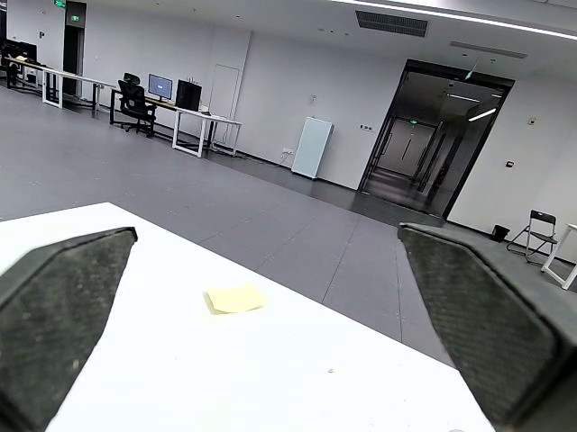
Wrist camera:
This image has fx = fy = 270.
### Please tell me the depth of the yellow note located at (234, 300) as seen from the camera. Use cm.
41.2

### Please tell me the depth of the spot at pixel (112, 264) as seen from the camera. Use cm.
8.3

### Please tell me the depth of the spot at pixel (126, 248) as seen from the camera. Use cm.
9.1

